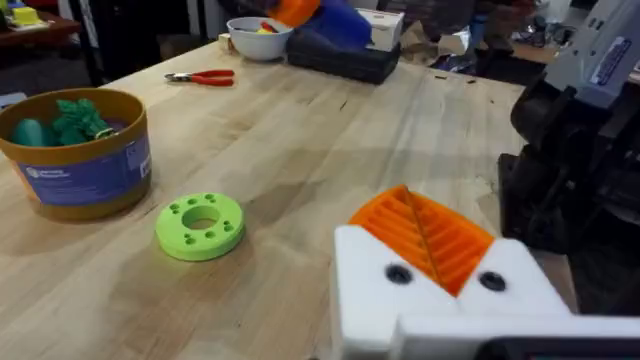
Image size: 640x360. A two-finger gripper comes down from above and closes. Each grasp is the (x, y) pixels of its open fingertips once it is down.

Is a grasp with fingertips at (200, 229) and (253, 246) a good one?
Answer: Yes

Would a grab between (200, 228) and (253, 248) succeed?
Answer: Yes

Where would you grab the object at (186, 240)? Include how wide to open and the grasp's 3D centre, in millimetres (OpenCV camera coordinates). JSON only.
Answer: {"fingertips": [[157, 265], [201, 227]], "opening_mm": 61, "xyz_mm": [-138, 62, 368]}

